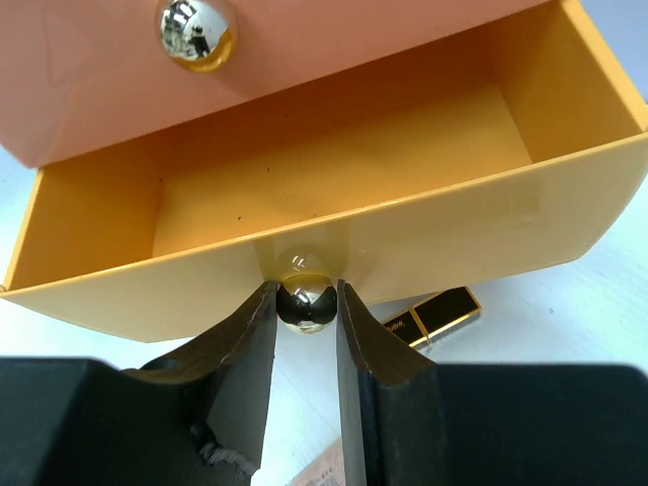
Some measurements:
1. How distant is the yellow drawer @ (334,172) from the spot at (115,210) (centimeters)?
About 11.8 centimeters, straight-line.
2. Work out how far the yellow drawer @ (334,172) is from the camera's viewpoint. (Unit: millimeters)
The yellow drawer @ (334,172) sits about 216 millimeters away.
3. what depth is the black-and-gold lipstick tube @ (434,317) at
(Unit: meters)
I'd estimate 0.243 meters.
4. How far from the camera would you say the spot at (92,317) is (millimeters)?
The spot at (92,317) sits about 165 millimeters away.
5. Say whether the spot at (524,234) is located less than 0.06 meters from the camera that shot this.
no
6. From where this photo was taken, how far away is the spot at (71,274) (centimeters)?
Estimated at 17.7 centimeters.
